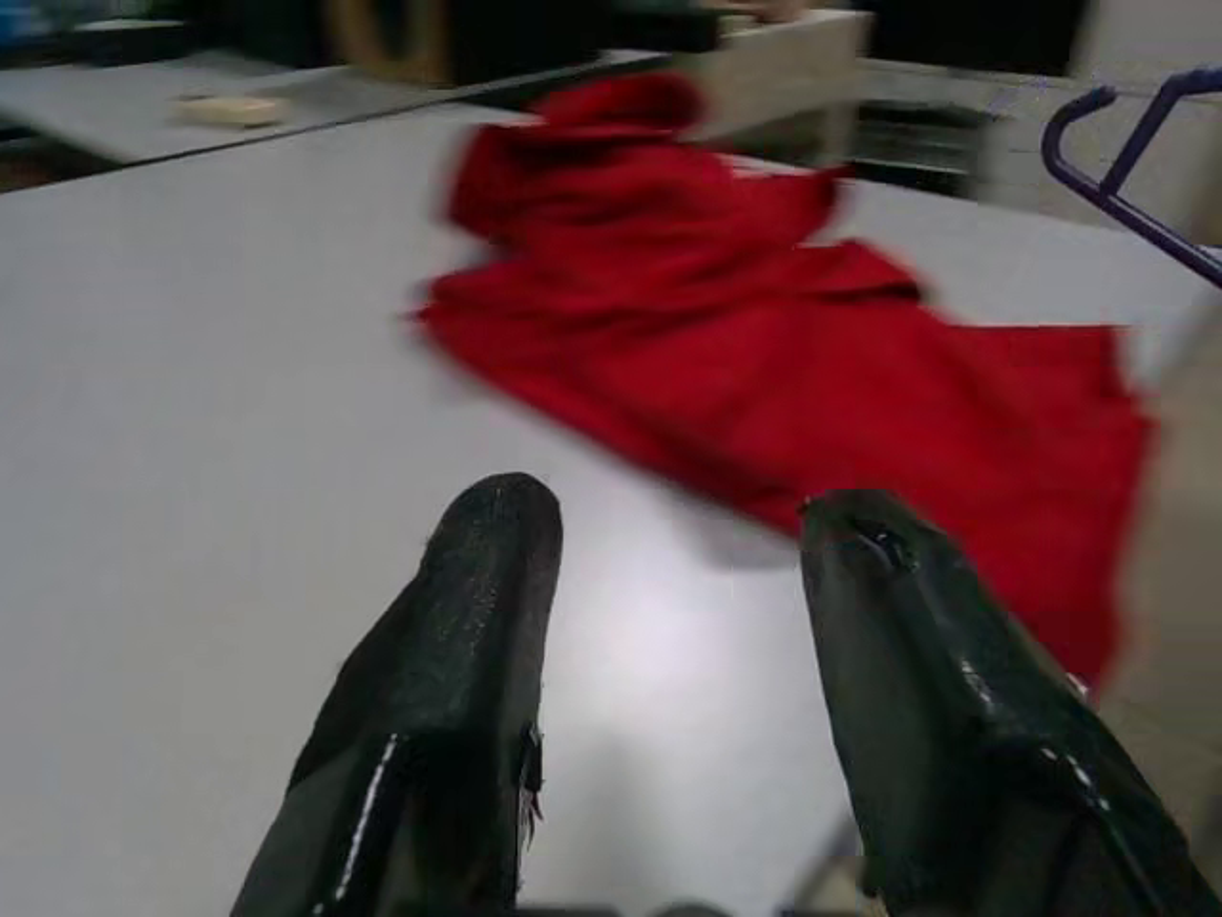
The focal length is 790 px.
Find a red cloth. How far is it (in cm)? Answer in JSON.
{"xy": [655, 310], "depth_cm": 29.5}
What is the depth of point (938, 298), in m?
0.382
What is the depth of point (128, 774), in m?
0.180
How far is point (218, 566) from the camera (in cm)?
23.6
